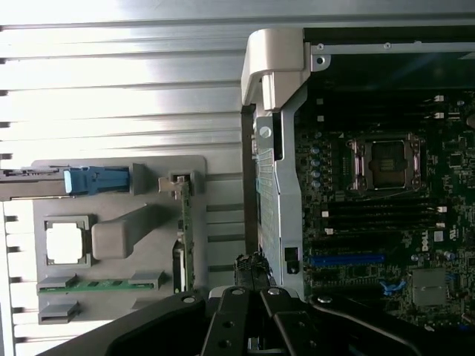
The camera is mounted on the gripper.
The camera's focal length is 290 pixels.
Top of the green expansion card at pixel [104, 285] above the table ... 3.5 cm
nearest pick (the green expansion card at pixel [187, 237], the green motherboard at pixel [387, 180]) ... The green expansion card
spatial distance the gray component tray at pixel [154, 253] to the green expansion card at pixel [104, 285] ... 6.9 cm
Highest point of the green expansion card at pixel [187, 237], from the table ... 8.3 cm
